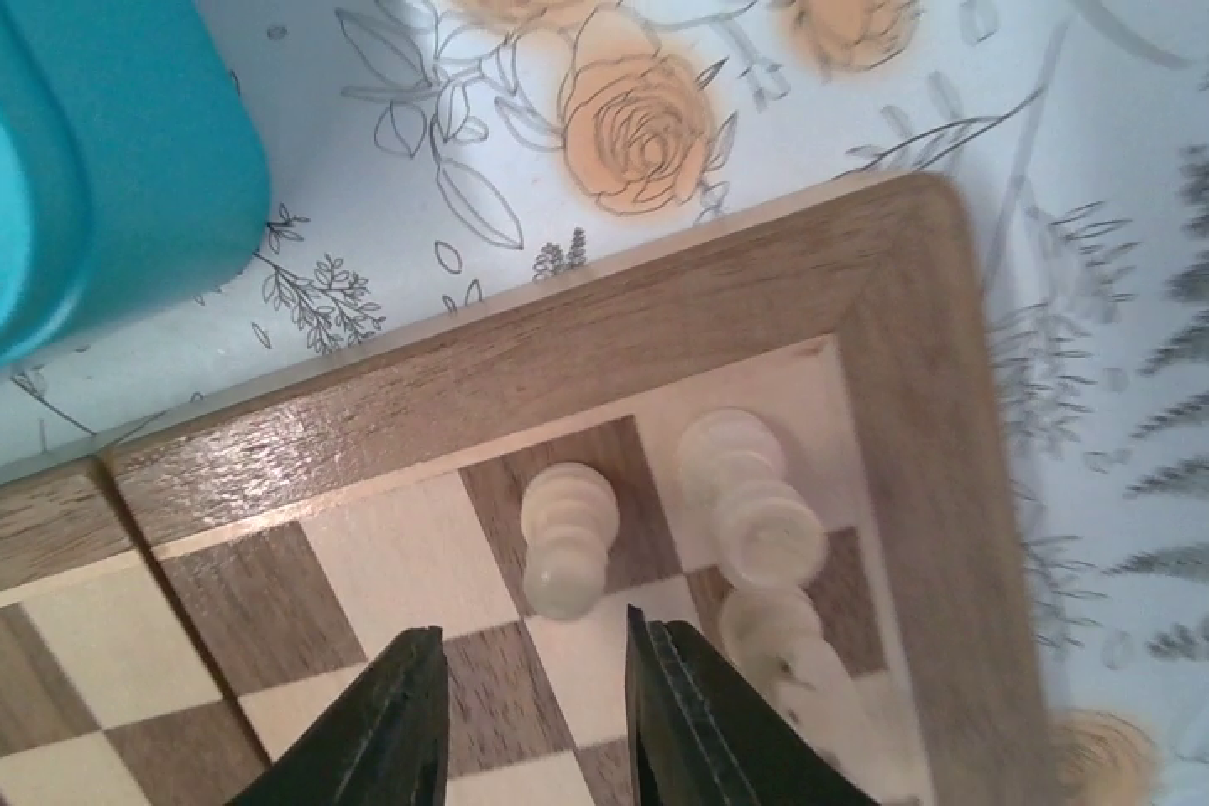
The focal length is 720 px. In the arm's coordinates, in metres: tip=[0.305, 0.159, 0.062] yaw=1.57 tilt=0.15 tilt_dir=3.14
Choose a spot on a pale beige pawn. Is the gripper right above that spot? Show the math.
Pale beige pawn: at (571, 502)
Going straight down, the gripper lands at: (551, 647)
Gap right in the picture ≈ 0.003 m
Gap up in the picture ≈ 0.015 m
Picture right, in the arm's axes = (cos(yaw), sin(yaw)) = (cos(1.57), sin(1.57)) = (0.001, 1.000)
Picture up, in the arm's axes = (-sin(yaw), cos(yaw)) = (-1.000, 0.001)
Move = gap right · picture right + gap up · picture up = 0.003 · (0.001, 1.000) + 0.015 · (-1.000, 0.001) = (-0.015, 0.003) m
Target = tip + move = (0.305, 0.159) + (-0.015, 0.003) = (0.290, 0.162) m
Distance to move = √((-0.015)² + 0.003²) = 0.015 m
Lined up (within 0.02 m)? 0.015 < 0.02, so yes
